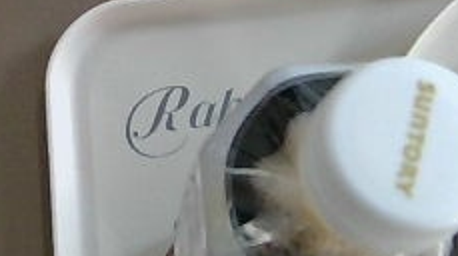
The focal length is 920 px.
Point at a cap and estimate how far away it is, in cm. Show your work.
Pixel: (399, 153)
Opposite edges: (350, 74), (451, 232)
Apparent span = √((451 - 350)² + (232 - 74)²) = 188 px
Physical span ≈ 3.5 cm
Depth = focal length · physical span / apparent span = 920 · 3.5 / 188 = 17.1 cm
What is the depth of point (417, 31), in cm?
36.7
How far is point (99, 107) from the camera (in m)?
0.37
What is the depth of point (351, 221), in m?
0.18
